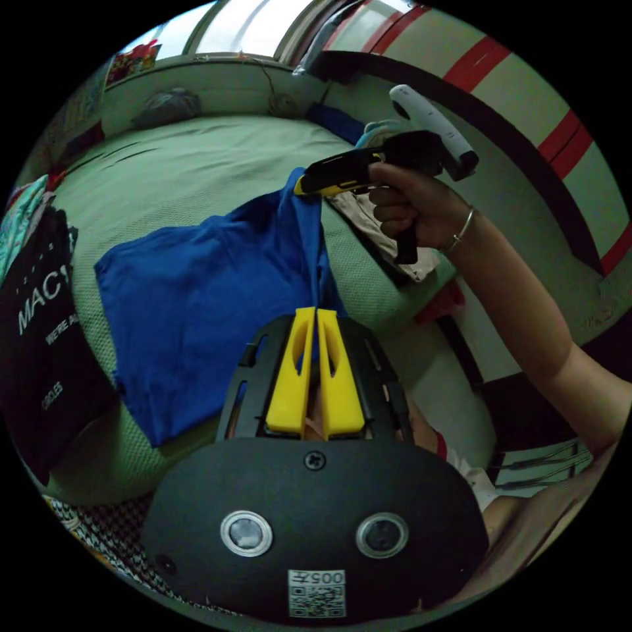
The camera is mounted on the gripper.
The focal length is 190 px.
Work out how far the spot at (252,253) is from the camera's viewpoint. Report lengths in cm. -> Approx. 42.5 centimeters.
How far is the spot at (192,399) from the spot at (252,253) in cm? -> Approx. 35.3 centimeters.
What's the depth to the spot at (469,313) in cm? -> Approx. 155.7 centimeters.
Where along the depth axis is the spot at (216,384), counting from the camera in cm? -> Approx. 30.6 centimeters.
